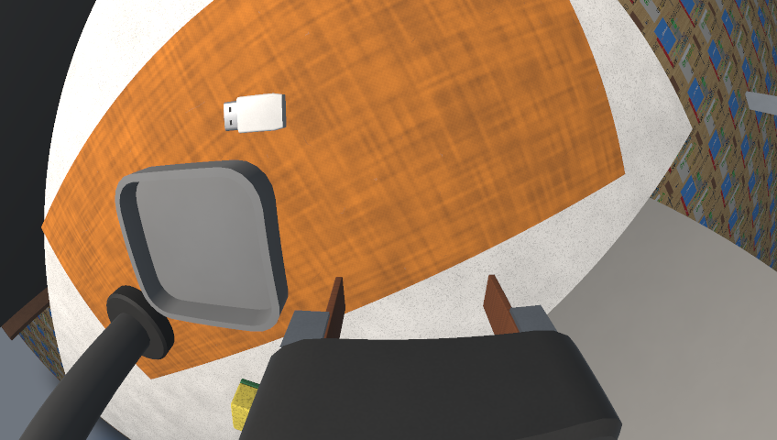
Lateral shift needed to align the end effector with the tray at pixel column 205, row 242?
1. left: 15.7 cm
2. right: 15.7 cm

1.

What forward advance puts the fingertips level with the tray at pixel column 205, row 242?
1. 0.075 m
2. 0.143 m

1.

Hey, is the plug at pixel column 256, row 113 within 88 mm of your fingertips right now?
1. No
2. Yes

1.

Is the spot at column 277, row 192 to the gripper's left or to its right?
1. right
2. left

2.

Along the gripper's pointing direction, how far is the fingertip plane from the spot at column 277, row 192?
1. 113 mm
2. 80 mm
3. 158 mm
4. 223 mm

2.

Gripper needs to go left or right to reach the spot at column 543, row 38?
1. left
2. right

2.

